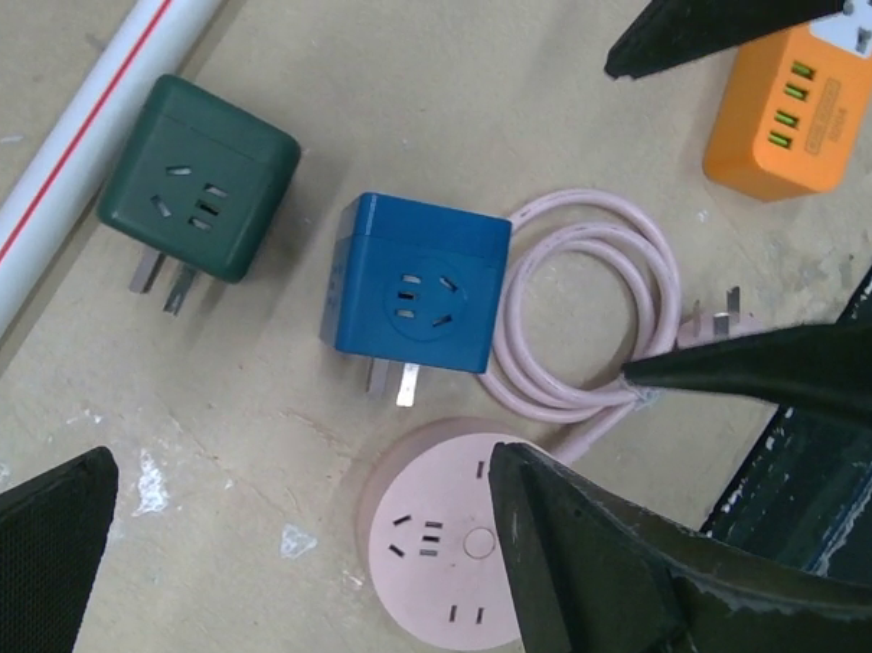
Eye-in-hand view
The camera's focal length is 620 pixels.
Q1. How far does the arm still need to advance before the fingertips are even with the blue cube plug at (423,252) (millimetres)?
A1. 95 millimetres

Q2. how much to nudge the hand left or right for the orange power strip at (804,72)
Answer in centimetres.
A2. 21.4 centimetres to the right

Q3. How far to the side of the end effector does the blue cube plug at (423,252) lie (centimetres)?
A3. 3.6 centimetres to the right

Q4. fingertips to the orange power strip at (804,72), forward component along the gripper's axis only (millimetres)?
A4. 194 millimetres

